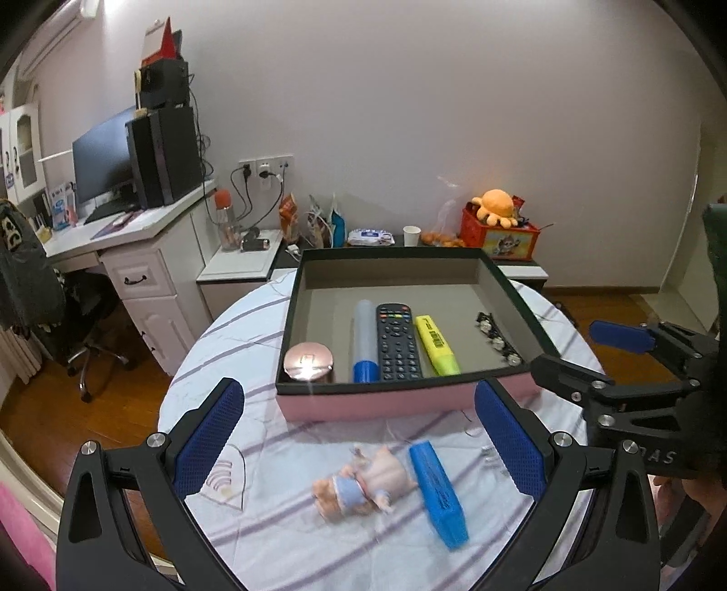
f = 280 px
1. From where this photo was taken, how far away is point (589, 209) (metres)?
1.193 m
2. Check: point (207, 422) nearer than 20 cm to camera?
Yes
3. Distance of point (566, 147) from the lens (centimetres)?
99.8 cm
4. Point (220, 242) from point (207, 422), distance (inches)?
49.7 in
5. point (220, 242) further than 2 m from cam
No
